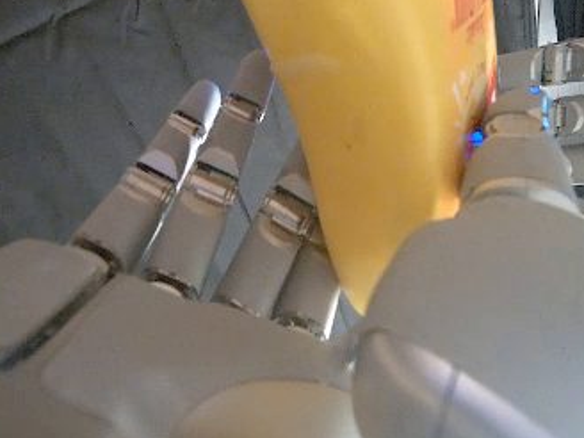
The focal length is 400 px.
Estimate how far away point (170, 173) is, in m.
0.106
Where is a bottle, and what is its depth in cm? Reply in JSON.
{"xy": [371, 73], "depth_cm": 8.7}
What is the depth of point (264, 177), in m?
0.640
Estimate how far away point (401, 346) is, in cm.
5.1
